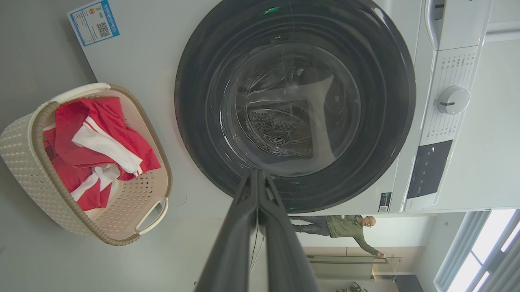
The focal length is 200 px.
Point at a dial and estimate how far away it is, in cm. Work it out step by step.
Pixel: (453, 98)
Edges: (449, 114), (458, 86)
Size in pixels = sqrt((458 - 449)^2 + (114 - 86)^2) = 29 px
Physical size: about 4.4 cm
Depth = focal length * physical size / size in pixels = 200 * 4.4 / 29 = 30.3 cm
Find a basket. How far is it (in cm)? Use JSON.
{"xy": [111, 223], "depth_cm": 36.5}
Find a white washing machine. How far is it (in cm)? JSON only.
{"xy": [317, 75], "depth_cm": 33.9}
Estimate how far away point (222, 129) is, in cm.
39.4
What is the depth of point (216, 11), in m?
0.28
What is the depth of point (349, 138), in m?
0.36
